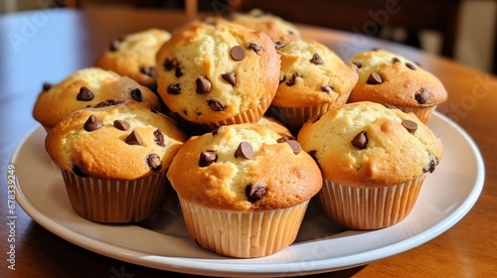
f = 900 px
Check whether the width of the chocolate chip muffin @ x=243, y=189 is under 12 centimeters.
yep
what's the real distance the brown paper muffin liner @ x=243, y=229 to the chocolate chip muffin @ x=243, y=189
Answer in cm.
about 2.1 centimeters
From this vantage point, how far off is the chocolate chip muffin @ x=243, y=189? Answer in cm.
about 43.4 centimeters
